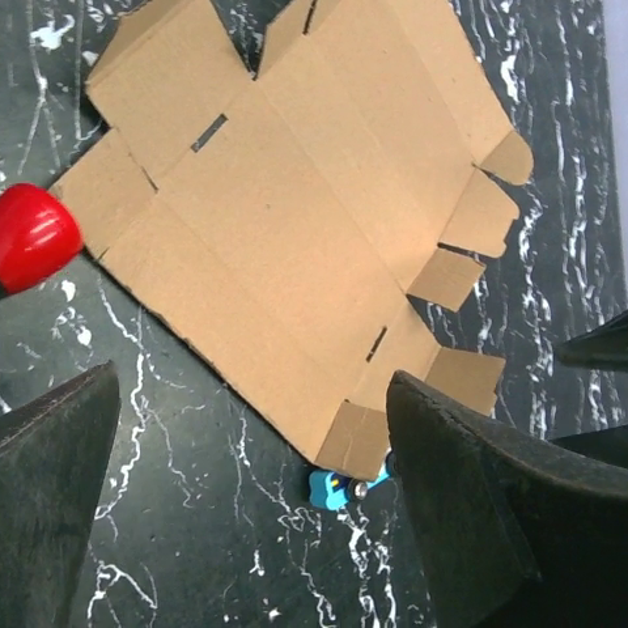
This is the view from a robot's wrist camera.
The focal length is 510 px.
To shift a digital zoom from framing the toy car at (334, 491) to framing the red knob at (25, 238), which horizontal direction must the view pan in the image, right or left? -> left
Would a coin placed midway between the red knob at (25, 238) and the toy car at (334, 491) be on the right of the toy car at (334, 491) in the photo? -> no
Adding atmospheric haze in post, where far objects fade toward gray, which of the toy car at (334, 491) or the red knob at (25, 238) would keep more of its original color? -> the red knob
